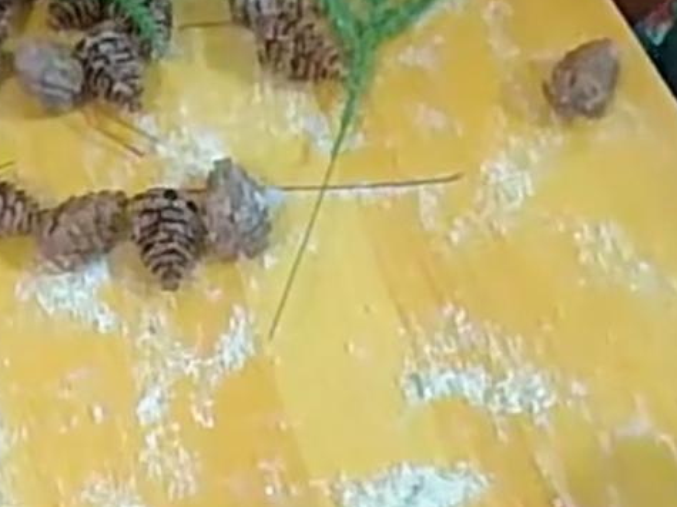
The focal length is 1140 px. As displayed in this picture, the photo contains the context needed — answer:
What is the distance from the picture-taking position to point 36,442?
35.6 centimetres

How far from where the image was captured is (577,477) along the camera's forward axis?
36.7cm

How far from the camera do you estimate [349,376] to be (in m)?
0.377

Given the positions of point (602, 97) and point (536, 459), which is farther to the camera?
point (602, 97)

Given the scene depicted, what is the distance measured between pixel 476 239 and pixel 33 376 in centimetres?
16.0

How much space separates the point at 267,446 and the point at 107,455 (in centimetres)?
5.1

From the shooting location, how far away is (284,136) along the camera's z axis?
425 mm

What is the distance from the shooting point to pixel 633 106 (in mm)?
443

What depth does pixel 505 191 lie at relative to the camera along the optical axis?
418 mm

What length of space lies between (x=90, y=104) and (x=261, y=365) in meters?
0.125

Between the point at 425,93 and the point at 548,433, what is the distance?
0.139 m

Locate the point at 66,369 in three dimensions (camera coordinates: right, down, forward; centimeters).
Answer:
(-9.1, 3.9, 36.9)

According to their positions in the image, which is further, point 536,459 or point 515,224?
point 515,224

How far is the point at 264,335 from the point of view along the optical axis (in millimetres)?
382

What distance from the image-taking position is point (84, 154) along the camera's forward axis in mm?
413

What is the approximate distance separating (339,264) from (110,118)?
10.5 cm

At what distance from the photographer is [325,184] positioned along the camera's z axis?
1.358ft

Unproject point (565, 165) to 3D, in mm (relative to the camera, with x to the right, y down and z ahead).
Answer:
(79, -32, 425)

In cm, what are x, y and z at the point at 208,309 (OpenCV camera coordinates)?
(-4.5, 1.9, 38.5)

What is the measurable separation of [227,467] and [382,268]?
90 mm
